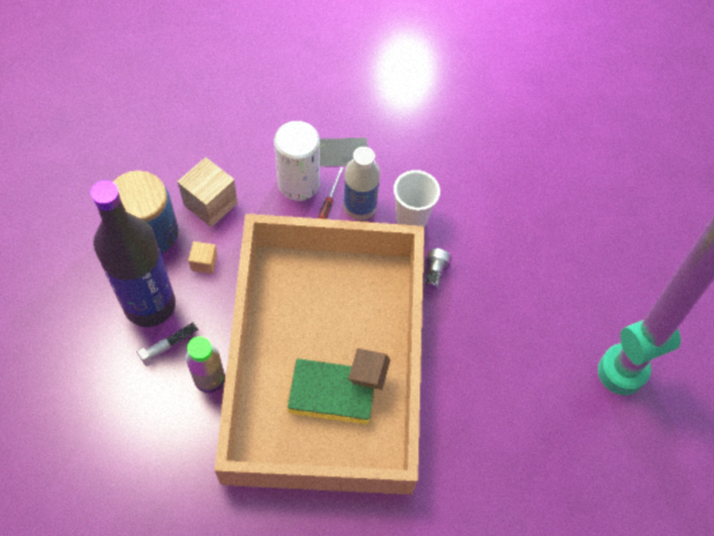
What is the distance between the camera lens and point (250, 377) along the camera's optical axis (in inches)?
50.23

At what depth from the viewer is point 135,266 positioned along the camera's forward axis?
3.778ft

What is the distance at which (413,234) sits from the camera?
131.5 centimetres

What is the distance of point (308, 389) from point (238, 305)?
15.1cm

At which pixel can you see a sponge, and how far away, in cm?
(328, 393), 124.0 cm

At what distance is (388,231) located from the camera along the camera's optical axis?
1312 millimetres

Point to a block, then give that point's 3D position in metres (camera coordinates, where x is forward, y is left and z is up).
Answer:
[369, 369], at (1.219, -0.016, -0.138)

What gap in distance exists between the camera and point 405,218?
1.356m

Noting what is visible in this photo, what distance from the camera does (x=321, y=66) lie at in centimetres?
154.3

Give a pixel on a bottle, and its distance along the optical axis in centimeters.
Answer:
(362, 185), 132.1 centimeters

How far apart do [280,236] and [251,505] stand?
0.394 meters

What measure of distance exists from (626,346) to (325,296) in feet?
1.448

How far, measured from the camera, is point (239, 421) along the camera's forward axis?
124.5 centimetres

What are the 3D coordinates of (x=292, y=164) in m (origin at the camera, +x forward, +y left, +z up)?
(1.326, 0.094, 0.151)

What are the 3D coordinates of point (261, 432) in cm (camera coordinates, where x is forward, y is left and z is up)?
(123.9, 13.3, -22.8)

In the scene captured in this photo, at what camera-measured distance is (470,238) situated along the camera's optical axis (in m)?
1.399

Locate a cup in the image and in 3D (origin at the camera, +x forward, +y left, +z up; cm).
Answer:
[416, 196], at (139.4, -9.2, 11.1)
